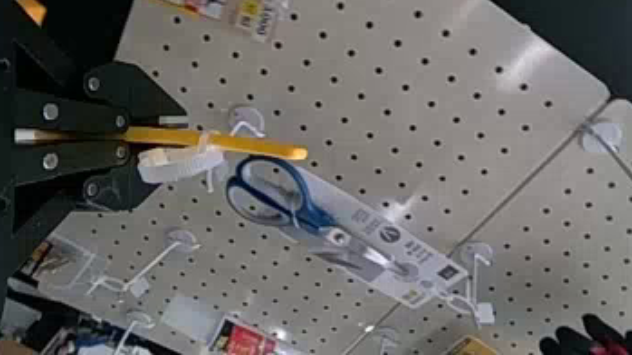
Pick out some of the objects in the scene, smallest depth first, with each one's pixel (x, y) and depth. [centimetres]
1. blue-handled scissors: [268, 191]; 32.1 cm
2. white pegboard hook: [248, 118]; 37.8 cm
3. white pegboard hook: [183, 241]; 45.5 cm
4. white pegboard hook: [138, 319]; 52.9 cm

